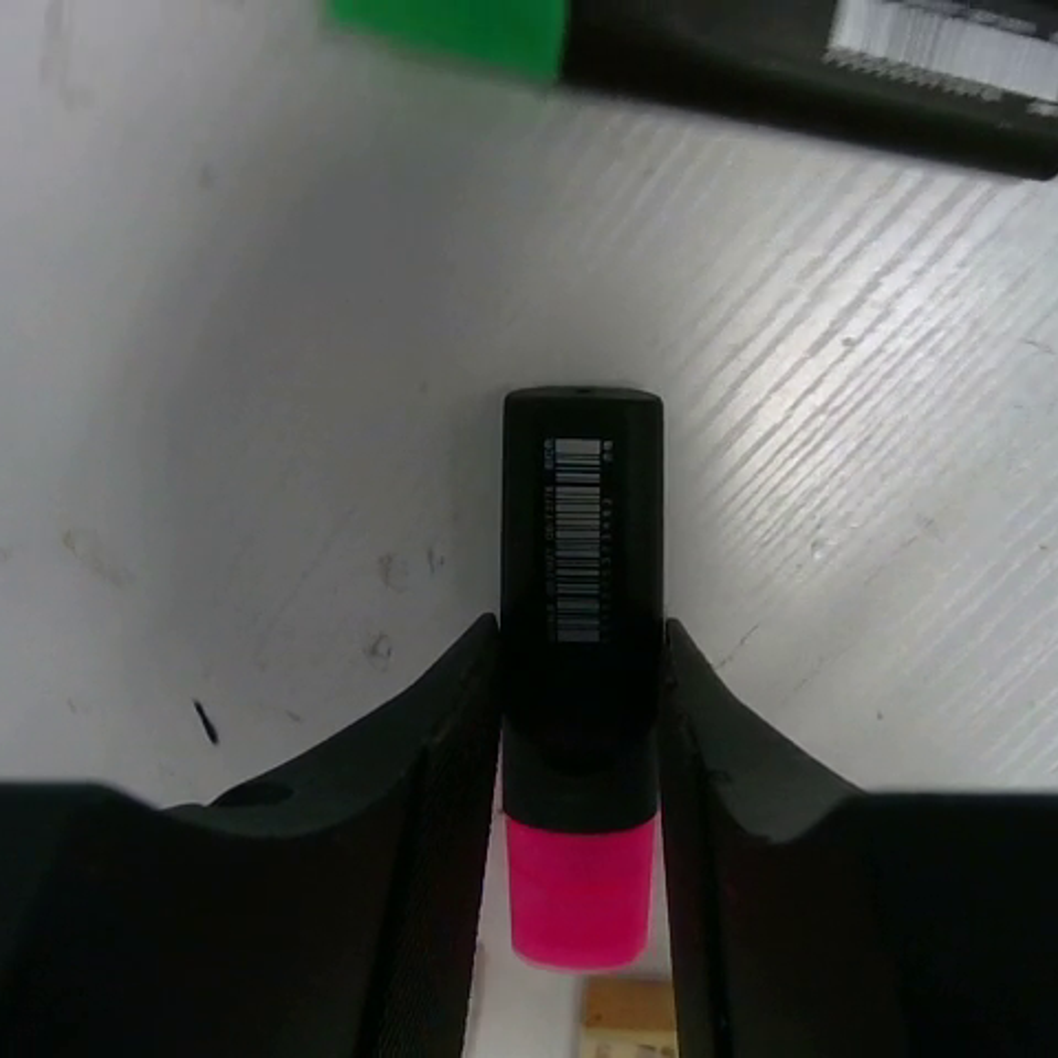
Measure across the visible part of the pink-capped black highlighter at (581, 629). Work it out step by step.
Physical size: about 9.3 cm
Edge pixels: (581, 389), (581, 970)
Apparent size = 970 - 389 = 581 px
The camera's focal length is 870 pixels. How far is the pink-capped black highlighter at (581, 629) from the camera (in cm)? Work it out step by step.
Depth = focal length * physical size / apparent size = 870 * 9.3 / 581 = 13.9 cm
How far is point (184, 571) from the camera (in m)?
0.152
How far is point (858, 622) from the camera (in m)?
0.152
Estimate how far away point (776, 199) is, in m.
0.130
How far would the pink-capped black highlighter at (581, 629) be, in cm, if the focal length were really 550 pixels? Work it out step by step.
Depth = focal length * physical size / apparent size = 550 * 9.3 / 581 = 8.8 cm
